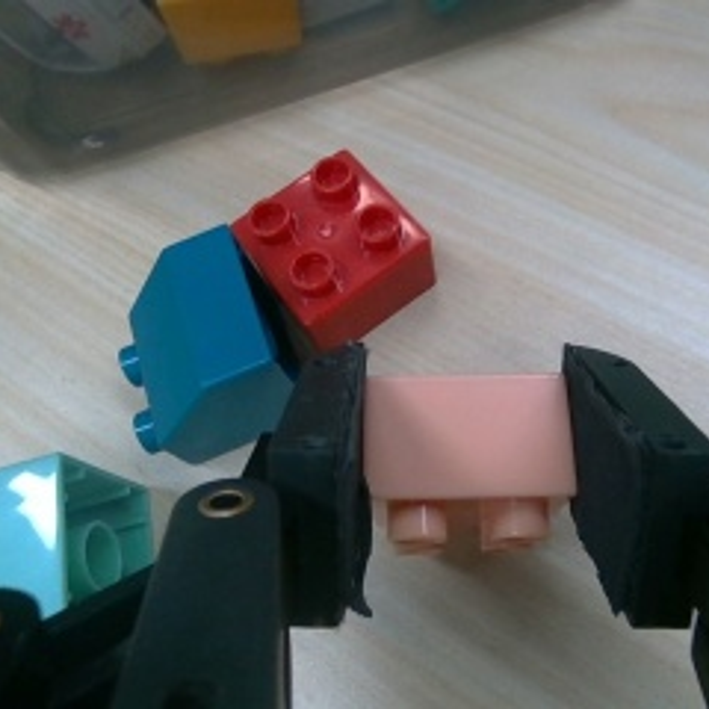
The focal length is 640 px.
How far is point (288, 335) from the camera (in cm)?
13.7
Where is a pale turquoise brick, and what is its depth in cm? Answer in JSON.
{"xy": [22, 533], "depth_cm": 10.3}
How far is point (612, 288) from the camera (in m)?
0.143
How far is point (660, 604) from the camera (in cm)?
7.6
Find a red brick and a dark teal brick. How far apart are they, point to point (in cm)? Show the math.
Red brick: pixel (338, 255), depth: about 13.1 cm
Dark teal brick: pixel (205, 344), depth: about 11.2 cm
Offset across the image: about 2.8 cm
Depth offset = 13.1 - 11.2 = 1.9 cm
Total distance = sqrt(offset across the image^2 + depth offset^2) = sqrt(2.8^2 + 1.9^2) = 3.4 cm
